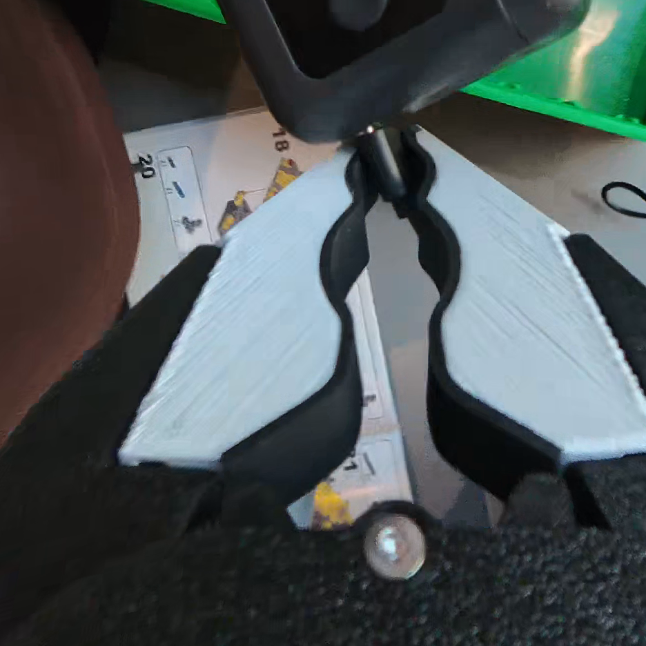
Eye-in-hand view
- I need to know which of the spot at pixel x=328, y=506 and the spot at pixel x=118, y=459 is farther from the camera.
- The spot at pixel x=328, y=506 is farther.
- Work out how far the spot at pixel x=334, y=404 is from the camera's viewpoint.
- Estimated at 2.9 in.
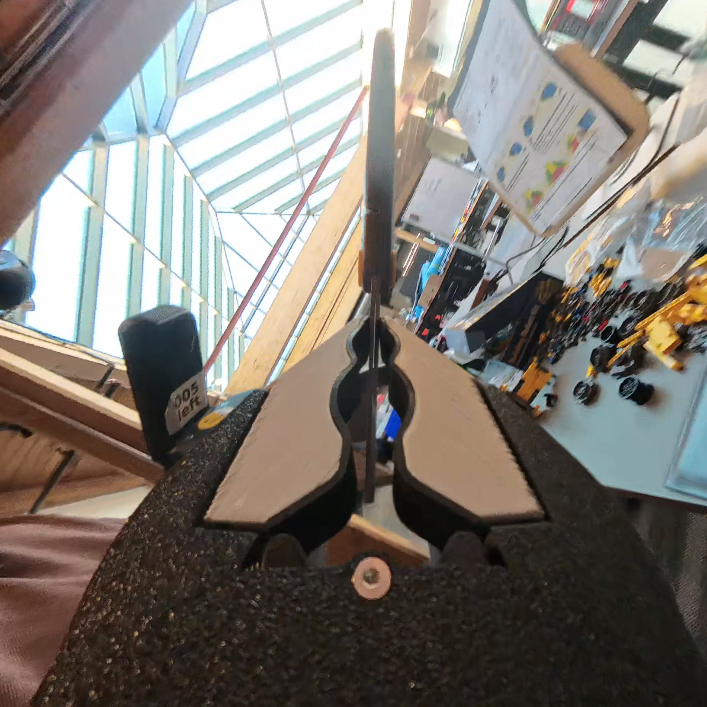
- I need to know which of the spot at pixel x=377, y=495 and the spot at pixel x=89, y=317 is farther from the camera.
- The spot at pixel x=89, y=317 is farther.
- Work out how far the spot at pixel x=641, y=534 is from the camera's viewpoint.
- Estimated at 41.6 in.
